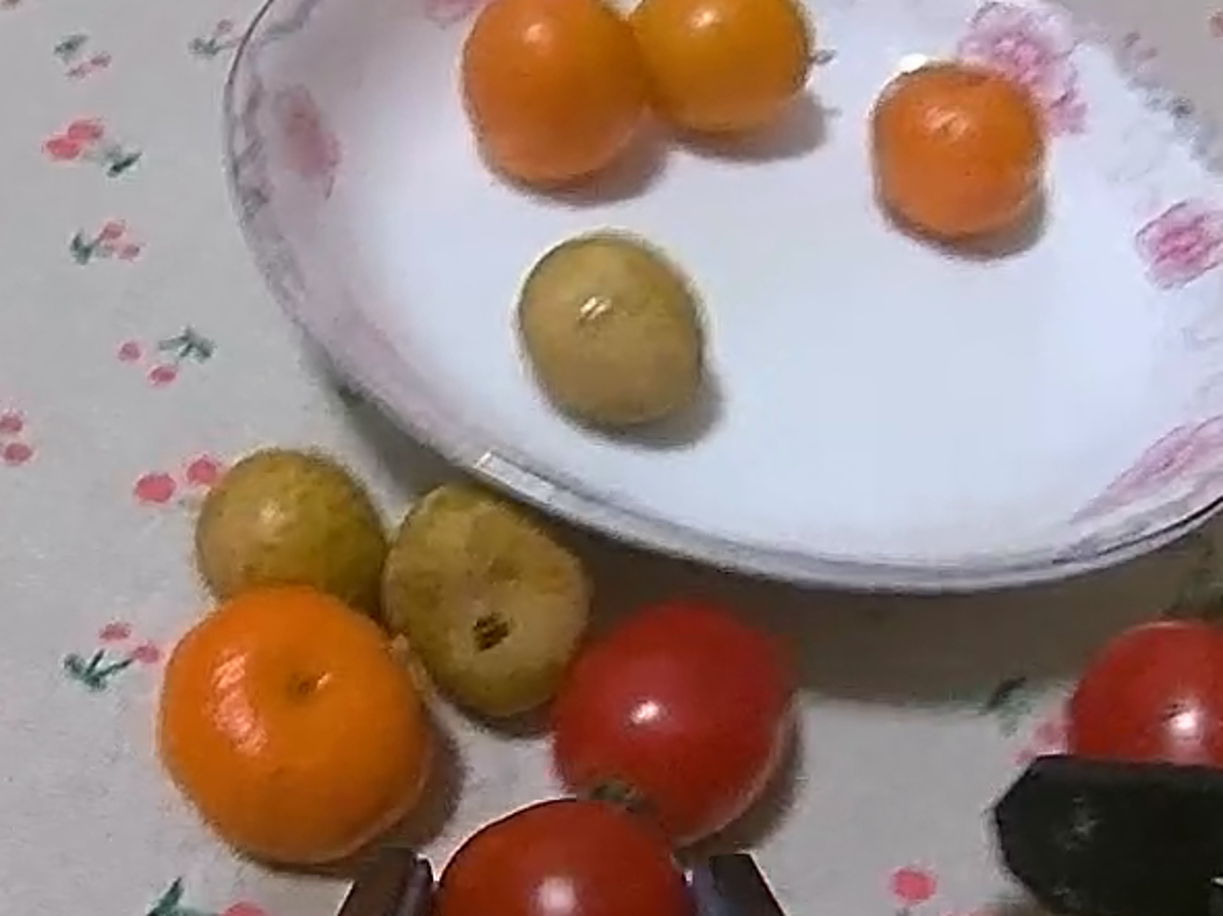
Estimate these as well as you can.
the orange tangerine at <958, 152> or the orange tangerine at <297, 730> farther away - The orange tangerine at <958, 152>
